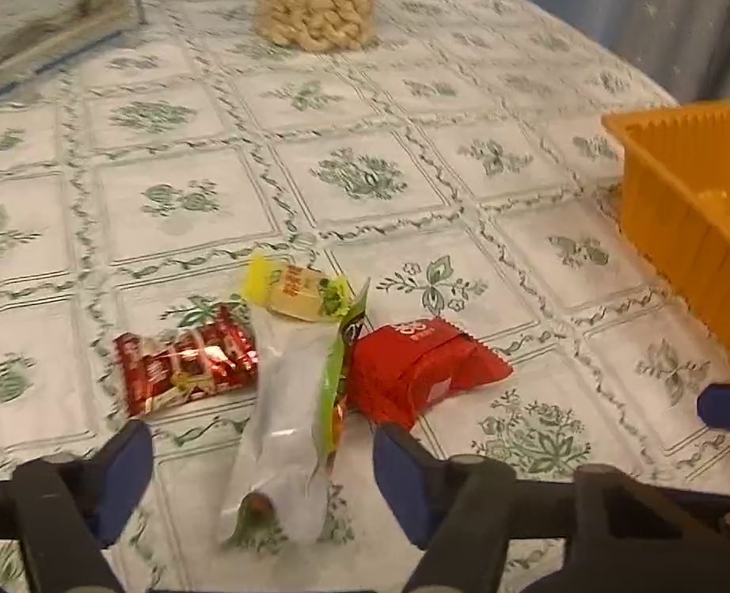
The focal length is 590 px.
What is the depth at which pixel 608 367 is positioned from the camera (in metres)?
0.258

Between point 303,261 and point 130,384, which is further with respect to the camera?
point 303,261

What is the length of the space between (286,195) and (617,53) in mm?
1172

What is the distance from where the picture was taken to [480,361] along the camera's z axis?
223 mm

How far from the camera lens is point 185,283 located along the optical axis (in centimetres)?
24.8

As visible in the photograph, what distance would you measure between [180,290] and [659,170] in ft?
0.795

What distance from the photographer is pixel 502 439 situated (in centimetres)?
22.3

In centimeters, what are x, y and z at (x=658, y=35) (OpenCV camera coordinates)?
(67.9, -56.5, 111.2)

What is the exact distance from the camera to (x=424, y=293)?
270 millimetres

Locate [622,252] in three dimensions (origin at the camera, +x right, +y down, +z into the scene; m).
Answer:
(0.152, -0.025, 0.322)

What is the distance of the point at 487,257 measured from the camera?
296mm

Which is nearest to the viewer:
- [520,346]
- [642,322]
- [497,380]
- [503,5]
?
[497,380]

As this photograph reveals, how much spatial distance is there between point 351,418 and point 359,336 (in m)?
0.031

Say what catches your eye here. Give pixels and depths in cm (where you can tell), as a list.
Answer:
- shiny red wrapper [189,364]: 20.3 cm
- red packet [424,368]: 20.9 cm
- small yellow packet [294,290]: 23.5 cm
- long green-and-clear packet [290,421]

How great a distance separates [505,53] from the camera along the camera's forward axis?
494mm

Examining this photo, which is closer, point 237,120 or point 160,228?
point 160,228

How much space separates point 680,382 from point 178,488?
233mm

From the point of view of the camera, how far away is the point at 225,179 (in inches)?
11.75
